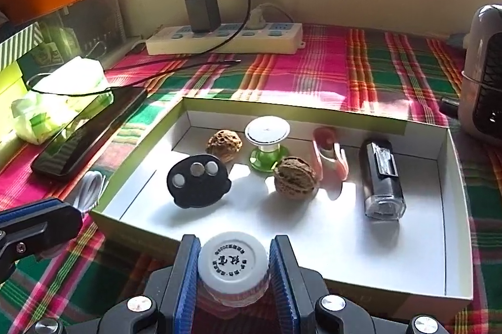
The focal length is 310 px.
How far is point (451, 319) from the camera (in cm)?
13.4
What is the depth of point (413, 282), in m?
0.158
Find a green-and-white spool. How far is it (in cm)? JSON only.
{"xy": [267, 140], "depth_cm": 22.7}
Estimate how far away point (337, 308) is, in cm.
7.5
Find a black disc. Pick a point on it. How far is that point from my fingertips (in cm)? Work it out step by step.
Where the fingertips would meet: pixel (234, 251), depth: about 12.9 cm
Black disc: pixel (197, 182), depth: about 22.5 cm
Ahead = object depth - fingertip depth = 22.5 - 12.9 = 9.6 cm
Right of the fingertips: about -2.5 cm
Down from the fingertips: about -2.5 cm
Straight-line distance = sqrt(ahead^2 + right^2 + down^2) = sqrt(9.6^2 + (-2.5)^2 + (-2.5)^2) = 10.2 cm
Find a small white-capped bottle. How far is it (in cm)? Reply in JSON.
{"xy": [233, 264], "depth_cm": 10.8}
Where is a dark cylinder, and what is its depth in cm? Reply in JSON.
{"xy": [384, 176], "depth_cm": 19.5}
